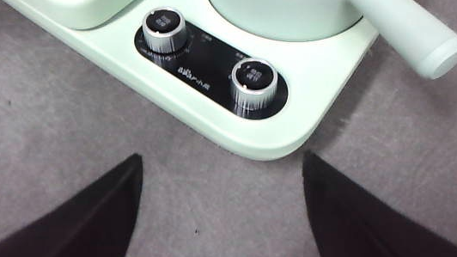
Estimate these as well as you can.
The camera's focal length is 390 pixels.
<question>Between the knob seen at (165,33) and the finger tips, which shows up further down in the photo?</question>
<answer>the finger tips</answer>
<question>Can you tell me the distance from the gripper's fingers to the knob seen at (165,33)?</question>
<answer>187 mm</answer>
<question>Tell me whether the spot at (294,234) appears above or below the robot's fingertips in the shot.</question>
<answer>below</answer>
